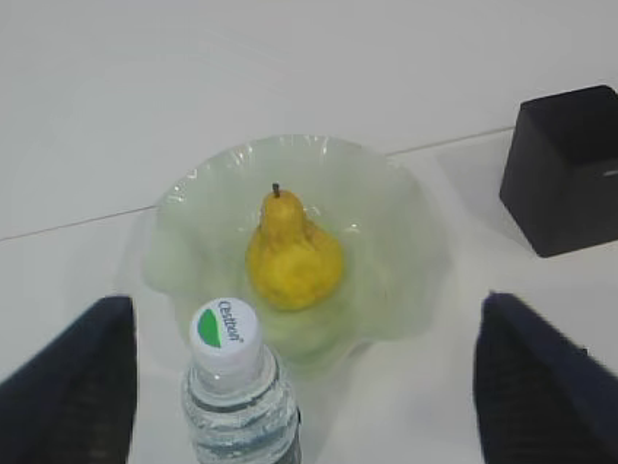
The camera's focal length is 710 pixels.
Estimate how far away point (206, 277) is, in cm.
55.2
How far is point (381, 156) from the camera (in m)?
0.575
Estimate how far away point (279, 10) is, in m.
0.832
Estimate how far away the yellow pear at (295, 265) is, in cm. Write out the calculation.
True size ≈ 6.9 cm
Edges: (260, 226), (325, 297)
Size in pixels = √((325 - 260)² + (297 - 226)²) = 96 px
Depth = focal length · true size / size in pixels = 710 · 6.9 / 96 = 51.0 cm
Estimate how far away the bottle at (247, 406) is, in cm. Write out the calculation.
True size ≈ 5.5 cm
Edges: (188, 423), (294, 394)
Size in pixels = √((294 - 188)² + (423 - 394)²) = 110 px
Depth = focal length · true size / size in pixels = 710 · 5.5 / 110 = 35.5 cm
